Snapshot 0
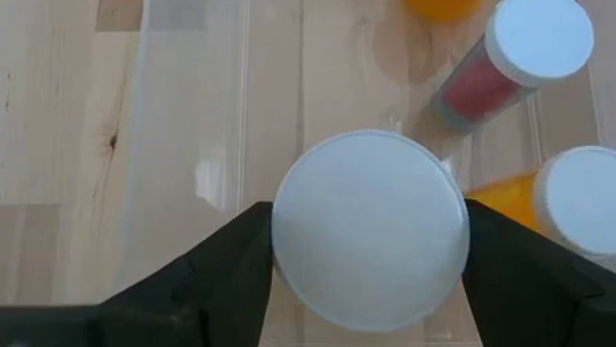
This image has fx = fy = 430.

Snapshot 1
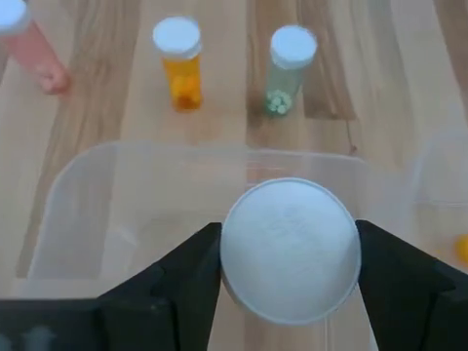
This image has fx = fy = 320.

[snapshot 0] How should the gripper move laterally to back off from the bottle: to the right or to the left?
Left.
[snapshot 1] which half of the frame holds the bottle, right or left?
Left.
